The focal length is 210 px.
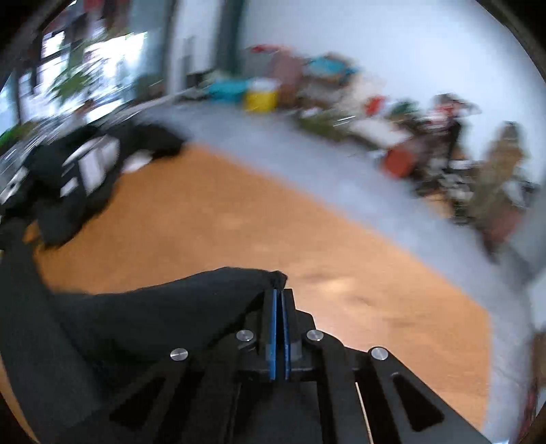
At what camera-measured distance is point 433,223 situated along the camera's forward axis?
126.0cm

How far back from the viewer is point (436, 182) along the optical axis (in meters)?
1.371

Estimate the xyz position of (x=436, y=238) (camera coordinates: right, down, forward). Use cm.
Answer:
(113.1, 2.2, 113.6)

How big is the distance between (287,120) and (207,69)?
1.531 meters

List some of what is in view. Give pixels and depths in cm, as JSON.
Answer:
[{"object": "orange-brown bench", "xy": [307, 239], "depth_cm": 26.0}]

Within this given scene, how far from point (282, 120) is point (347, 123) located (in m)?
0.660

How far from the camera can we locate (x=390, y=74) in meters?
1.369

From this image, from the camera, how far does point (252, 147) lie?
136.3cm

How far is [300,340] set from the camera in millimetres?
74

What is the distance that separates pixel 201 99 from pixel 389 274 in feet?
8.950

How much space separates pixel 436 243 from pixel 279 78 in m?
2.224

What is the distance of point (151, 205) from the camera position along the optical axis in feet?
0.796

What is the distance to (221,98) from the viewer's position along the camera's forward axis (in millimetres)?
2021

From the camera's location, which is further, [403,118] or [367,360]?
[403,118]

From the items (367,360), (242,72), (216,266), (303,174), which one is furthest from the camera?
(242,72)

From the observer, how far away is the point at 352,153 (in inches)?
65.33

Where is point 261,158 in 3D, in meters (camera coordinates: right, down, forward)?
(-0.091, -0.496, 1.278)

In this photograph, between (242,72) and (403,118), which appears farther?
(242,72)
